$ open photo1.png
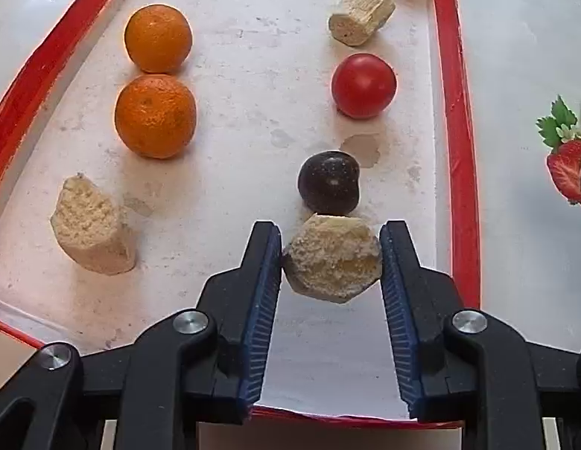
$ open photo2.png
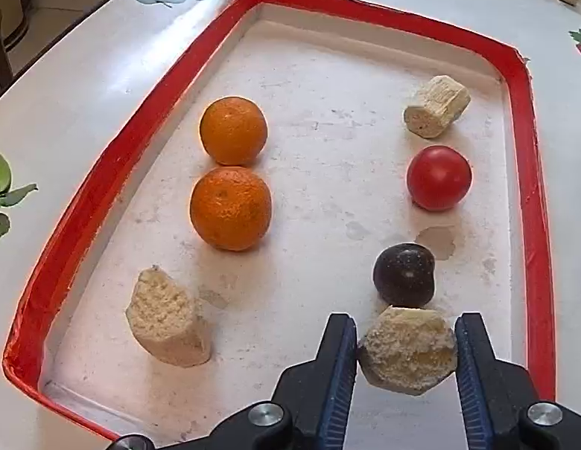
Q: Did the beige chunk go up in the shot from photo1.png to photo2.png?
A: no
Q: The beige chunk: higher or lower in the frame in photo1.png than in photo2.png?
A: higher
